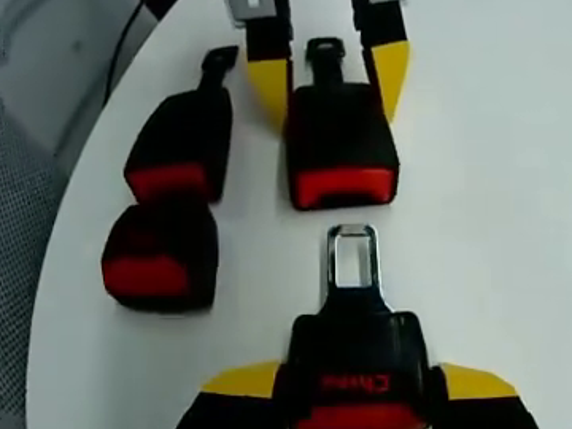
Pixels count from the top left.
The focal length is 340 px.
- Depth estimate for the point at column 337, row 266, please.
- 6.0 inches
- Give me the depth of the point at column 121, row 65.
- 11.9 inches
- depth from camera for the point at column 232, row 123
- 8.6 inches
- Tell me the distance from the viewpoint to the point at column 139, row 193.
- 6.6 inches
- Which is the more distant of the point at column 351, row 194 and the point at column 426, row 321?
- The point at column 351, row 194
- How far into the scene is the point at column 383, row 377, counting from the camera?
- 3.9 inches
